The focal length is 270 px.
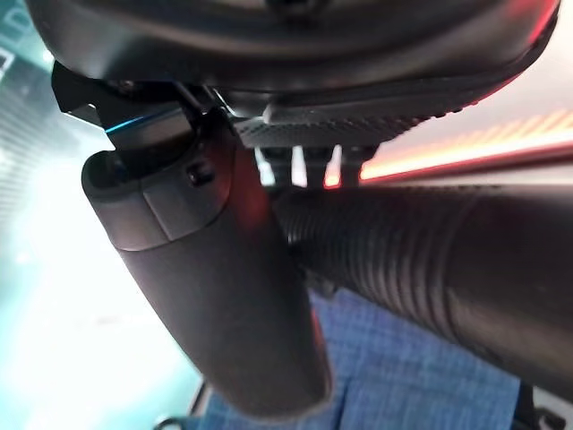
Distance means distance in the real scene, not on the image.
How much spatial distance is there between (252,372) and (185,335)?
2.3 cm

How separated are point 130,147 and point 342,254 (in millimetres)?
58

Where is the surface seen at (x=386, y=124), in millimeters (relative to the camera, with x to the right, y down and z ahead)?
(25, -25, 69)

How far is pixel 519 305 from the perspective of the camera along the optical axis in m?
0.04

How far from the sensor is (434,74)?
5.0 cm

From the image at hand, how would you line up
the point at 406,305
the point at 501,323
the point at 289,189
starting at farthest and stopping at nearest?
the point at 289,189
the point at 406,305
the point at 501,323

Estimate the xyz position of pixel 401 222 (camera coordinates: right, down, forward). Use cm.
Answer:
(2.6, 0.0, 6.0)

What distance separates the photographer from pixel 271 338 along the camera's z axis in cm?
7.5

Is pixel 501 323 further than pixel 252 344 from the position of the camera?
No

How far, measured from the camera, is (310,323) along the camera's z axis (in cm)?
8.3

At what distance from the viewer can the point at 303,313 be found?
8.0cm

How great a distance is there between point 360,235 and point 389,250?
0.01m

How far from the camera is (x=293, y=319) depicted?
7.7cm

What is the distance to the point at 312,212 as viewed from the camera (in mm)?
89

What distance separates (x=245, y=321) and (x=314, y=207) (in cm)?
4.1

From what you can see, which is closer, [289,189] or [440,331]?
[440,331]

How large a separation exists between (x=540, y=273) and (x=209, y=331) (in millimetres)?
70

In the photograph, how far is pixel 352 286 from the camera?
79 mm

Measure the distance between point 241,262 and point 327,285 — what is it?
4.0 cm

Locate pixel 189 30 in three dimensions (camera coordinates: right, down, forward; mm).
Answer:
(-14, -29, 40)

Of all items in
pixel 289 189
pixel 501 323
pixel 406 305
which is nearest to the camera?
pixel 501 323

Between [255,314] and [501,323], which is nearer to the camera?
[501,323]

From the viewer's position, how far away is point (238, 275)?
6.7 centimetres
